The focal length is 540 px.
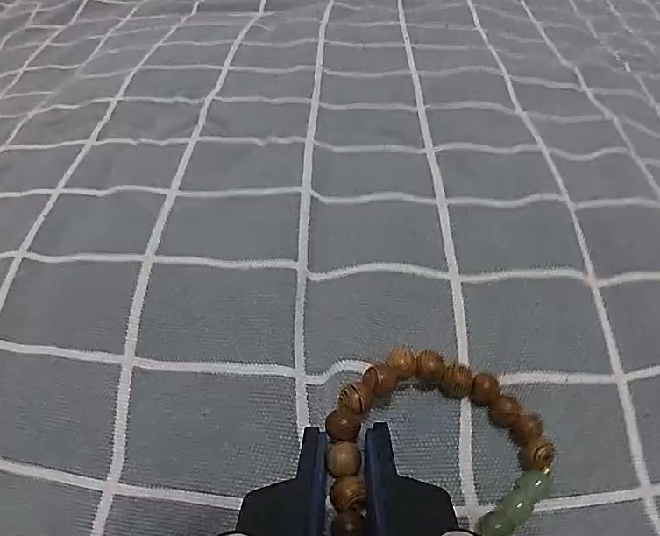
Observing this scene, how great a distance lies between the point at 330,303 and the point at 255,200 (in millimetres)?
55

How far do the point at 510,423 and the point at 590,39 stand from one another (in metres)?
0.316

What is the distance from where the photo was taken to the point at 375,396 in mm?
130

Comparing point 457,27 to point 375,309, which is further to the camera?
point 457,27

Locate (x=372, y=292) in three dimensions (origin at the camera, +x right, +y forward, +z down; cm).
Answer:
(1.2, 15.7, 0.7)

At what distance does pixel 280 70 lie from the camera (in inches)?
10.50

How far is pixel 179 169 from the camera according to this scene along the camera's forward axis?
0.202 meters

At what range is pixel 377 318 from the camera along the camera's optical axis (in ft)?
0.491

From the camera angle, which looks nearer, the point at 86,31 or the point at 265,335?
the point at 265,335

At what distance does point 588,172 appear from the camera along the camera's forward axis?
204 mm

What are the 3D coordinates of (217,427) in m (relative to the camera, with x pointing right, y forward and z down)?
(-0.028, 0.126, 0.039)

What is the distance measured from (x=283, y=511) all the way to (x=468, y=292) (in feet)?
0.310

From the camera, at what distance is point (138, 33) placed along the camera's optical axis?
0.317m

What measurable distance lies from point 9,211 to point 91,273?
0.060 meters

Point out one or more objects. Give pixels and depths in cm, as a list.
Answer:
- grey checked bed cover (347, 137): 21.9 cm

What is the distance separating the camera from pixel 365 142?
21.6 cm

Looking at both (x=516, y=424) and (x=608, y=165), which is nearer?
(x=516, y=424)

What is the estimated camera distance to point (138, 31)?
1.049ft
